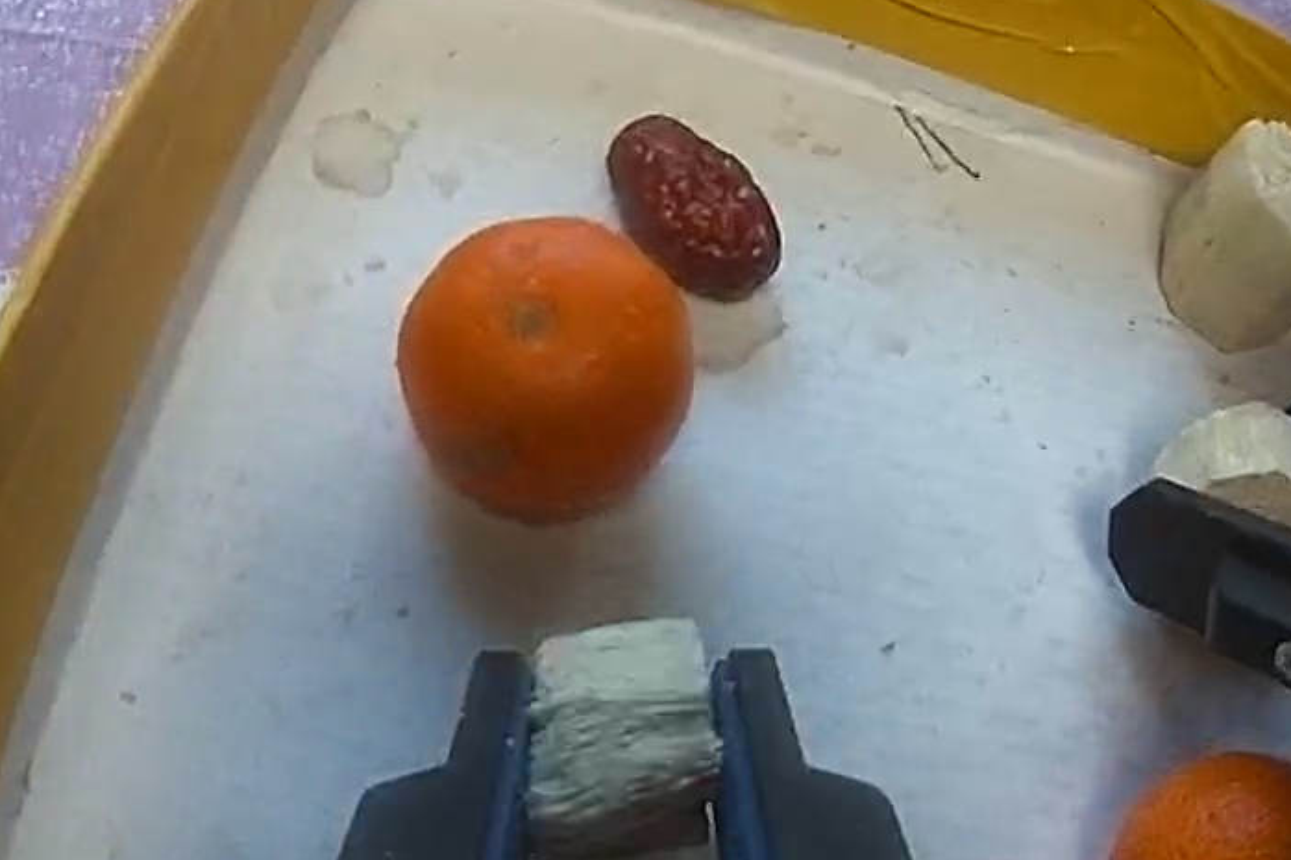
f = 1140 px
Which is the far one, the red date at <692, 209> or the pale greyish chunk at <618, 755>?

red date

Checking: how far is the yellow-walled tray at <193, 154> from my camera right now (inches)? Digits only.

5.2

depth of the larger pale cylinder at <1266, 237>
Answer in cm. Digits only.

16.4

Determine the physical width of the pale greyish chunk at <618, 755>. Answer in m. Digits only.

0.018

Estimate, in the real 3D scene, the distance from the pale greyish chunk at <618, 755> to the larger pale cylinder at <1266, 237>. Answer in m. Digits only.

0.136

